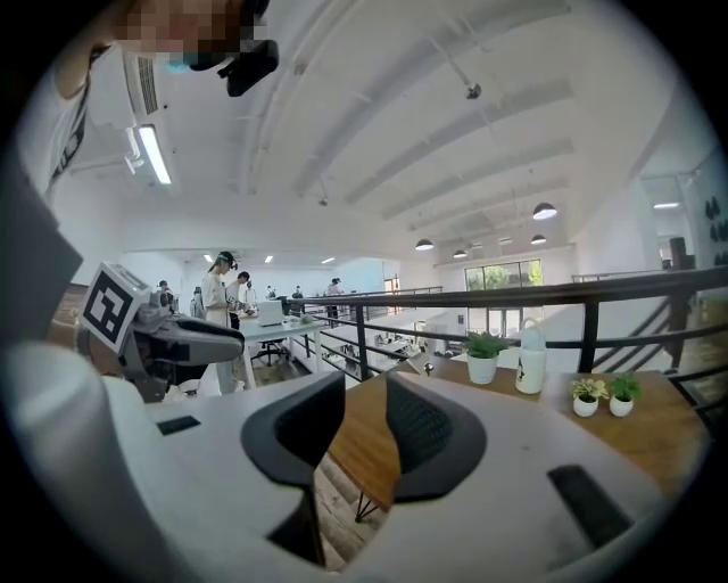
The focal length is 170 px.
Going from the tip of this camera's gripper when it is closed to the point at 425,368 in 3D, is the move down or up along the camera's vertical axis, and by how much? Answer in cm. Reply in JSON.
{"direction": "down", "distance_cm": 26.6}

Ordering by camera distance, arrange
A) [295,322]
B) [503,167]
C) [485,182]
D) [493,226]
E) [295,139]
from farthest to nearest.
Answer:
[493,226], [485,182], [503,167], [295,139], [295,322]

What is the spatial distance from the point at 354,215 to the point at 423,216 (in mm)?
2443

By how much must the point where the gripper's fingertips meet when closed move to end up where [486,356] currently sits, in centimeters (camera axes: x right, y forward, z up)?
(38.9, 33.8, -16.4)

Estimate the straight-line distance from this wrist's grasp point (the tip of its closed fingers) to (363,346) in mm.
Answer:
1389

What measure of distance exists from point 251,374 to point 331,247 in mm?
3824

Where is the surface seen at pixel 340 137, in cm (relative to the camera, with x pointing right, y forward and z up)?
(-39.0, 234.0, 255.3)

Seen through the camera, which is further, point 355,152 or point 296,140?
point 355,152

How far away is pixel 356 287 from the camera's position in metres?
6.204

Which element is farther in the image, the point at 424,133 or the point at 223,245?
the point at 223,245

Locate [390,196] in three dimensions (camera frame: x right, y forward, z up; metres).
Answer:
(0.777, 4.535, 2.609)

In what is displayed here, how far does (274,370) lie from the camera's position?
7.495ft

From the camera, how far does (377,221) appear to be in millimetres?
5453

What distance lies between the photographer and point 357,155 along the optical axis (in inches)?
117.49

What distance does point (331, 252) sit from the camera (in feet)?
15.352

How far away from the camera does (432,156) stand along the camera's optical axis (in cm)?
296.8

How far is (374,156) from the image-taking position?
3065 millimetres

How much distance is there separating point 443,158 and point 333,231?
10.814 ft

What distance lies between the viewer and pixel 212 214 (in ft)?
9.340

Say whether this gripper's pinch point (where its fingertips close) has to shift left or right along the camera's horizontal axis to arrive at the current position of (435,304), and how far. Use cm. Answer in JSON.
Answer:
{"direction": "right", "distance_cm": 39.4}

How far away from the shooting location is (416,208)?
198.59 inches

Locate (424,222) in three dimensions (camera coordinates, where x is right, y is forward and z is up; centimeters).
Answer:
(214.4, 558.9, 226.8)

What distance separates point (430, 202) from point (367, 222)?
2037 millimetres

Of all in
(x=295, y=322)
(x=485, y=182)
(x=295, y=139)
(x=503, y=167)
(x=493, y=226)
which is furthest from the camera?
(x=493, y=226)

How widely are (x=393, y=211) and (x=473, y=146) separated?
3038 mm

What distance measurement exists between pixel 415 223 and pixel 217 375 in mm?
6538

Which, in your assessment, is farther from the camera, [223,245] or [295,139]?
[223,245]
